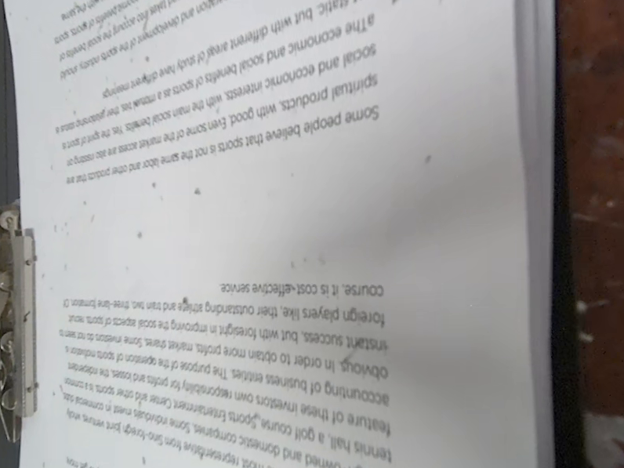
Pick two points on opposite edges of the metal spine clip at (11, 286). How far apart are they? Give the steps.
Physical size ≈ 9.5 cm
Opposite edges: (9, 439), (13, 203)
Size in pixels = sqrt((13 - 9)^2 + (439 - 203)^2) = 236 px
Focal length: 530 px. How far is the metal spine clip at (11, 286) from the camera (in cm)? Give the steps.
Depth = focal length * physical size / size in pixels = 530 * 9.5 / 236 = 21.3 cm
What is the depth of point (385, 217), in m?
0.116
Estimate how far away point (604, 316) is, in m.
0.096
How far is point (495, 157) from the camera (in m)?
0.103
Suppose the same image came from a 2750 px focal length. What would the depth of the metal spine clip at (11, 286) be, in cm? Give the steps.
Depth = focal length * physical size / size in pixels = 2750 * 9.5 / 236 = 110.7 cm
